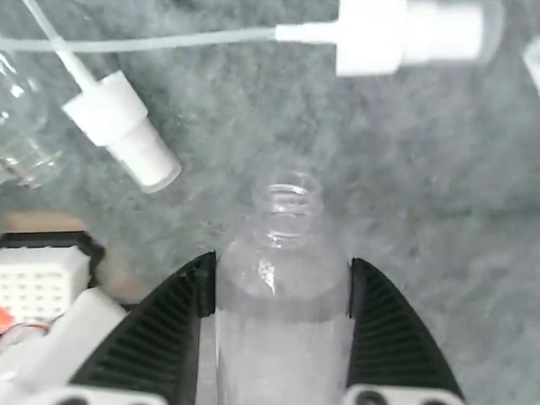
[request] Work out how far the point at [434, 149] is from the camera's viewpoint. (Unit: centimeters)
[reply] 14.2 cm
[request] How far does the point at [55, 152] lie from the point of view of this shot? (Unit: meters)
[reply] 0.174 m
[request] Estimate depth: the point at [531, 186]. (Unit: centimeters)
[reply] 14.2 cm
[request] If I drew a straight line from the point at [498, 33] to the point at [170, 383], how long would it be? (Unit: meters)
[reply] 0.132 m
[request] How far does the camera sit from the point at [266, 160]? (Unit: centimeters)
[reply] 15.7 cm
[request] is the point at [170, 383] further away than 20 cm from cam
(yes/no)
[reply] no
